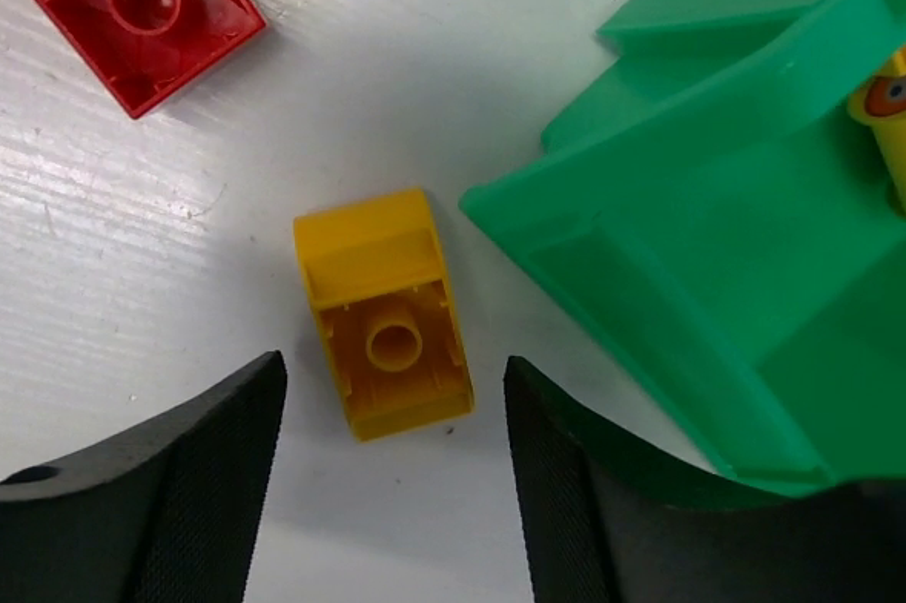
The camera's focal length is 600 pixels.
- Working left-to-right across the frame, which of the red brick at (137,6) and the yellow brick at (384,333) gets handled last, the red brick at (137,6) or the yellow brick at (384,333)?
[A] the red brick
[B] the yellow brick
- B
- Does the yellow brick at (384,333) sit sideways between the red brick at (137,6) and the image's right edge?
[A] yes
[B] no
- A
- Does a band rising from the image's bottom edge touch the yellow brick at (384,333) before it touches the red brick at (137,6)?
[A] yes
[B] no
- A
